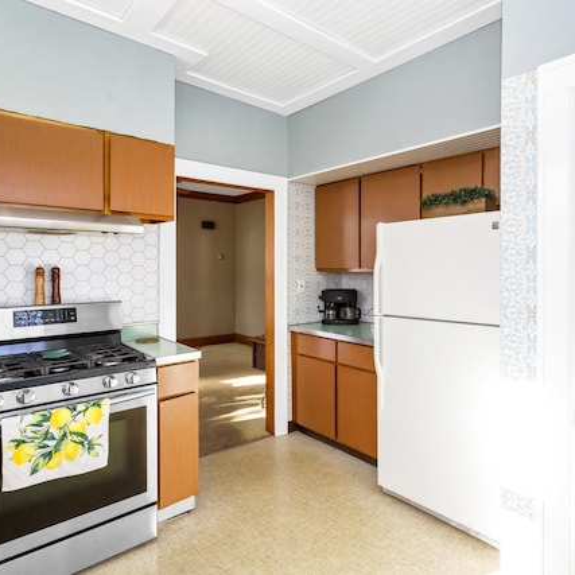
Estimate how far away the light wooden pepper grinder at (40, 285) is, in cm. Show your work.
Opposite edges: (39, 265), (39, 305)
Physical span ≈ 22.1 cm
Apparent span = 305 - 265 = 40 px
Focal length ≈ 430 px
Depth = focal length * physical span / apparent span = 430 * 22.1 / 40 = 237.6 cm
